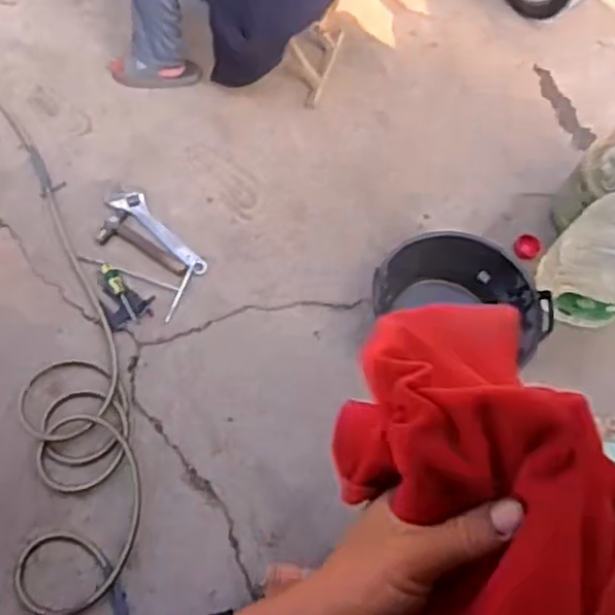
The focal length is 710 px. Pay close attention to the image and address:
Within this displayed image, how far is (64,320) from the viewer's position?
5.320ft

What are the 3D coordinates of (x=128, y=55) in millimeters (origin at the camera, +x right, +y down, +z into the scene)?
(-500, -705, 1908)

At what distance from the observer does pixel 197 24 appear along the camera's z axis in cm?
187.0

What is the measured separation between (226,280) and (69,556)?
2.279 ft

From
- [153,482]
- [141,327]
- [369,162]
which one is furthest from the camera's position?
[369,162]

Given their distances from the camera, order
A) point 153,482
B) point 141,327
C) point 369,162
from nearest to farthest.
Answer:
point 153,482 → point 141,327 → point 369,162

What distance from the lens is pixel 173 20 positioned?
178.3 cm

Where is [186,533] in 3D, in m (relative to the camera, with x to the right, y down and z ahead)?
(-0.248, 0.456, 1.451)

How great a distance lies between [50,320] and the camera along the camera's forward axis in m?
1.62

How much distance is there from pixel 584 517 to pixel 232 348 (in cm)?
130.9

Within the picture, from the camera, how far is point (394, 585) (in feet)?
1.19

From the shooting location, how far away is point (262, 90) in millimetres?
1891

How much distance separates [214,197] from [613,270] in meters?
0.96

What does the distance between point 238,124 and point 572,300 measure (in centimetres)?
93.5

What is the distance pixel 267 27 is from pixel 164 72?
36.2cm

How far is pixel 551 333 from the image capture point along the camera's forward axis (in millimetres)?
1672

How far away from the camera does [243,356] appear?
5.403ft

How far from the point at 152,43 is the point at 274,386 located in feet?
3.15

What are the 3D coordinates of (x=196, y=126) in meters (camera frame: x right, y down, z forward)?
(-0.301, -0.490, 1.876)

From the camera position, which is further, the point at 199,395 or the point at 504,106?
the point at 504,106

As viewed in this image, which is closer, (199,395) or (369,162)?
(199,395)

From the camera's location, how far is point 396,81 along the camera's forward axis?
78.64 inches

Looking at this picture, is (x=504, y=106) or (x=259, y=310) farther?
(x=504, y=106)
